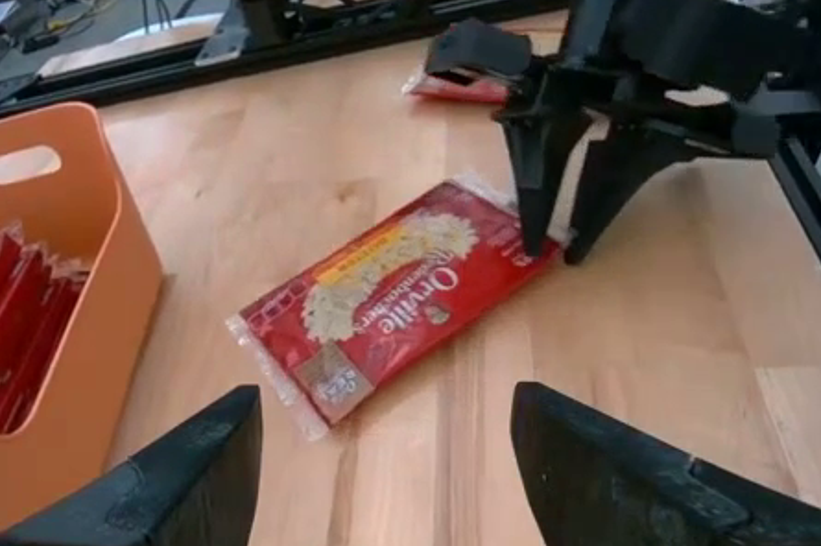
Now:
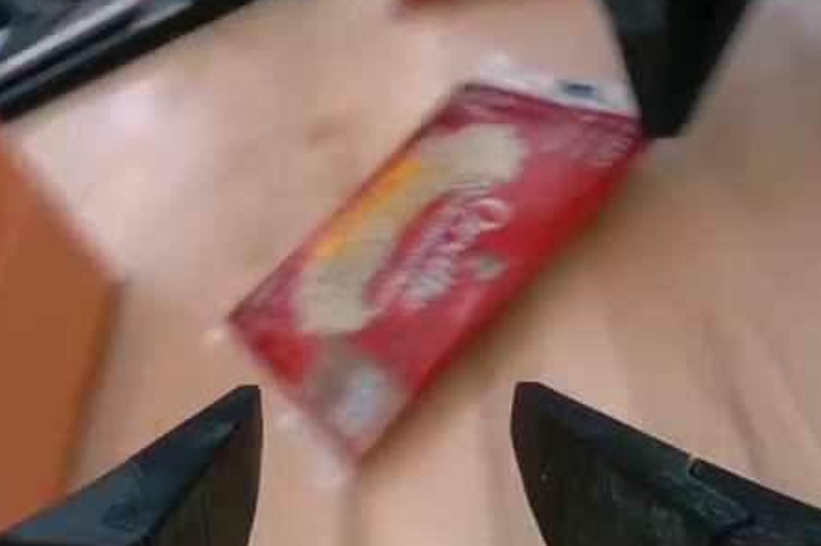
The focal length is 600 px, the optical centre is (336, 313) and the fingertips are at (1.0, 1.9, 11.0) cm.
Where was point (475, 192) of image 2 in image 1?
[437, 262]
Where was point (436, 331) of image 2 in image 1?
[396, 350]
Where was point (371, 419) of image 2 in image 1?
[344, 400]
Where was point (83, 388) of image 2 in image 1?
[134, 354]
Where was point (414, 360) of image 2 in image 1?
[378, 367]
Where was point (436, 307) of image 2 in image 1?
[399, 335]
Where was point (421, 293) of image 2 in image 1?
[391, 323]
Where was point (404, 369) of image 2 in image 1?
[371, 372]
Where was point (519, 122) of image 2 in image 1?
[476, 219]
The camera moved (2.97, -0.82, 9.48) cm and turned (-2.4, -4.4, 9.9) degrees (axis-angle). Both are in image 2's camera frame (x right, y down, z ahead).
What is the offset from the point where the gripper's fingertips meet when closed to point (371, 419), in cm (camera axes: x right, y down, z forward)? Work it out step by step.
Match in image 1: (344, 400)
Lens distortion: small
With the camera's turn undone = (344, 400) rotated by (2.4, 4.4, -9.9) degrees = (403, 368)
Parallax in y = 368 − 419 = -51 px
Pixels from centre = 368 − 313 = 55 px
Depth = (focal length × move down − pixels from centre × move ahead) / parallax = (600 × (-0.82) − 55 × 9.48) / (-51) = (-492 − 521.4) / (-51) = -1013.4 / (-51) = 19.9 cm
Right of the camera = (x − centre x) × depth / focal length = (371 − 336) × 19.9 / 600 = 1.2 cm
Down from the camera = (y − centre y) × depth / focal length = (419 − 313) × 19.9 / 600 = 3.5 cm
Offset = (right, down, depth) − fingertips = (1.2, 3.5, 19.9) − (1.0, 1.9, 11.0) = (0.2, 1.6, 8.9) cm
Between the fingers? no
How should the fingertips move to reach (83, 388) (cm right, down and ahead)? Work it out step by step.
Match in image 1: (134, 354)
Lens distortion: small
With the camera's turn undone = (134, 354) rotated by (2.4, 4.4, -9.9) degrees = (192, 358)
Parallax in x = 192 − 83 = 109 px
Pixels from centre = 192 − 336 = -144 px
Depth = (focal length × move right − pixels from centre × move ahead) / parallax = (600 × 2.97 − (-144) × 9.48) / 109 = (1782 − (-1365.12)) / 109 = 3147.12 / 109 = 28.9 cm
Right of the camera = (x − centre x) × depth / focal length = (83 − 336) × 28.9 / 600 = -12.2 cm
Down from the camera = (y − centre y) × depth / focal length = (388 − 313) × 28.9 / 600 = 3.6 cm
Offset = (right, down, depth) − fingertips = (-12.2, 3.6, 28.9) − (1.0, 1.9, 11.0) = (-13.2, 1.7, 17.9) cm
Between the fingers? no
